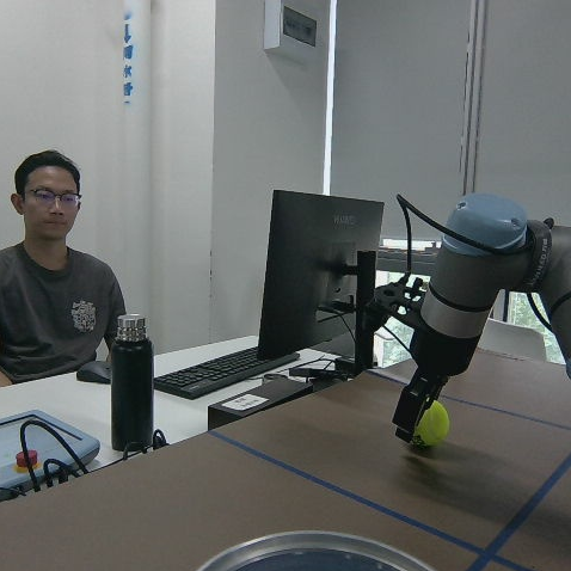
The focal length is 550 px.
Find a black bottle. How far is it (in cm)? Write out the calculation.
Pixel: (131, 382)
Edges: (111, 386), (153, 385)
Size in pixels = sqrt((153 - 111)^2 + (386 - 385)^2) = 42 px
True size: about 6.8 cm
Depth = focal length * true size / size in pixels = 550 * 6.8 / 42 = 89.0 cm
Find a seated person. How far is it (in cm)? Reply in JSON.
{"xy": [38, 299], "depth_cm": 159.3}
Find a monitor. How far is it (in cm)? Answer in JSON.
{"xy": [321, 269], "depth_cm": 115.7}
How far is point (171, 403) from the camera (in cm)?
116.3
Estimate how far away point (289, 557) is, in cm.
49.9
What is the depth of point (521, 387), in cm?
101.8
